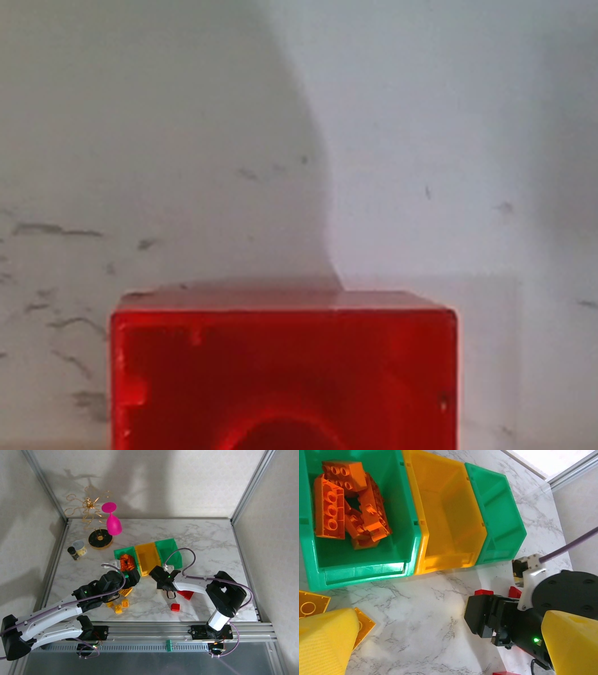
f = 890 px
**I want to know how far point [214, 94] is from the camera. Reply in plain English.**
Close to 10.2 cm.

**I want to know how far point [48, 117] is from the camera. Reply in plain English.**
Close to 9.9 cm.

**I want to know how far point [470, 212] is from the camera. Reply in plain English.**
Close to 10.6 cm.

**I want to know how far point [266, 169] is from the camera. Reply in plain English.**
Close to 10.3 cm.

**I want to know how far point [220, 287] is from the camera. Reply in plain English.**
Close to 10.2 cm.

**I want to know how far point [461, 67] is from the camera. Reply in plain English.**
Close to 10.6 cm.

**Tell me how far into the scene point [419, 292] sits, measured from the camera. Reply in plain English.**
Around 10.6 cm.

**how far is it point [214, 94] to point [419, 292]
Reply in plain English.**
It's about 3.3 cm.

